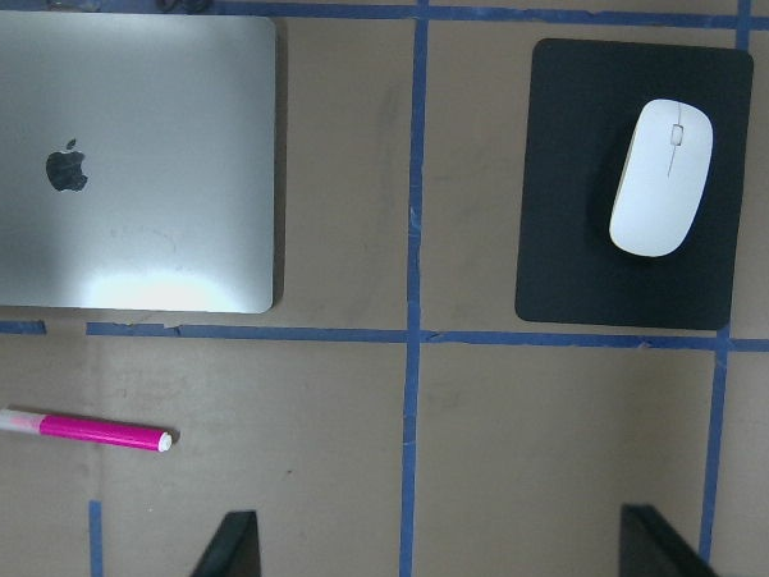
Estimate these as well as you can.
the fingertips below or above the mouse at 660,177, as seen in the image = below
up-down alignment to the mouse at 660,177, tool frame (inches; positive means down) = -4.7
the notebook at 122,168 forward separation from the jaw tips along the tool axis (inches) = 11.6
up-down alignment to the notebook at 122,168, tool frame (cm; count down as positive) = -12.8
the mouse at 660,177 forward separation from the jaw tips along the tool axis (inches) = 11.0
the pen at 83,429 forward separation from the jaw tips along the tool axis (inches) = 11.3
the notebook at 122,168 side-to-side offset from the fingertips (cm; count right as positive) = -21.1
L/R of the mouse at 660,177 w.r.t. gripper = right
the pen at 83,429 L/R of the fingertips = left
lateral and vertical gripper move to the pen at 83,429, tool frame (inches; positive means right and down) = [-9.8, 2.7]
